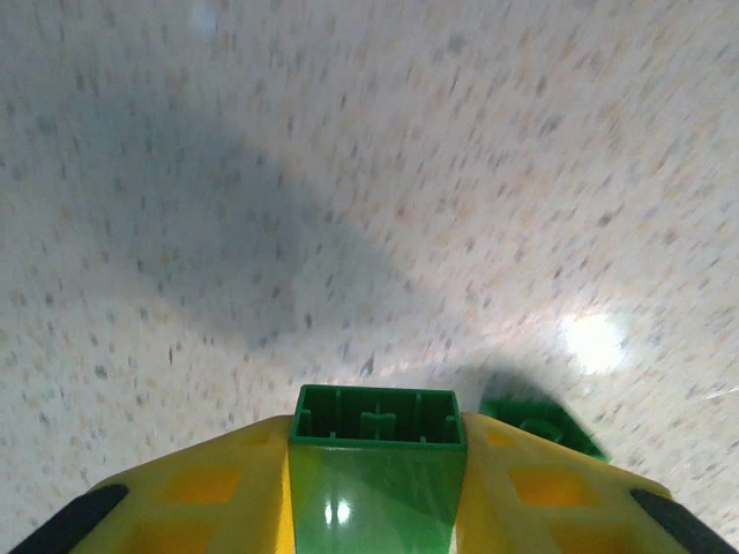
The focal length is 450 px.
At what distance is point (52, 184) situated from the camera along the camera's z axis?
0.444 feet

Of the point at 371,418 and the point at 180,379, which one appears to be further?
the point at 180,379

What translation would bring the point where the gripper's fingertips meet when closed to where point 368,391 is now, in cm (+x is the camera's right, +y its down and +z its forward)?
(-0.1, -1.0, 0.3)

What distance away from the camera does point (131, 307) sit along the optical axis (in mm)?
147

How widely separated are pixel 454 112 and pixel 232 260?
83 millimetres

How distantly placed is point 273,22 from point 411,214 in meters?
0.07

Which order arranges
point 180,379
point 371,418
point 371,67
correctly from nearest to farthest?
point 371,418 < point 371,67 < point 180,379

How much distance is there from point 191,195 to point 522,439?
115 millimetres

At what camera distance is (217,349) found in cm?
15.2

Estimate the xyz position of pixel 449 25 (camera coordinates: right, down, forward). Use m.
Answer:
(0.024, -0.073, 0.131)

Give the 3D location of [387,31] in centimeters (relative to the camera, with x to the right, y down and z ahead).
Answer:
(0.5, -7.1, 13.0)

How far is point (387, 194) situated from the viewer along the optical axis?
0.466ft

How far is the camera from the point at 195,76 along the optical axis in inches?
5.12

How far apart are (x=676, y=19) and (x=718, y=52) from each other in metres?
0.02

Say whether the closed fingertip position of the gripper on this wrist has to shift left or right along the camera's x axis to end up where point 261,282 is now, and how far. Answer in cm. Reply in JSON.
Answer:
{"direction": "left", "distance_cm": 3.6}

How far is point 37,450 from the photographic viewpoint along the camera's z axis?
15.8 centimetres

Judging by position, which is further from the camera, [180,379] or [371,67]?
[180,379]

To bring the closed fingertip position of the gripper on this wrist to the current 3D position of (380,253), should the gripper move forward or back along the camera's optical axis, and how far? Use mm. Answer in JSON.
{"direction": "forward", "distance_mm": 54}

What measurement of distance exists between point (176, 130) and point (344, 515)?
0.376ft

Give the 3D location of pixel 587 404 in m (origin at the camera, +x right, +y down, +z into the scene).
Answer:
(0.081, 0.047, 0.165)

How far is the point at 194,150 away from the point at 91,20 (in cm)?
4.3

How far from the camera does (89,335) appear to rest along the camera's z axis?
5.83 inches

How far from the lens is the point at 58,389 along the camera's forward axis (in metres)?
0.15

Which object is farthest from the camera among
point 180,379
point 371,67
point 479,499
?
point 180,379

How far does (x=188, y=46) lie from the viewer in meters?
0.13

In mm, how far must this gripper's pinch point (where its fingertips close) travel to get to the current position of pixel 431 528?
19

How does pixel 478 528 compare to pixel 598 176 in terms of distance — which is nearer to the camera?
pixel 478 528
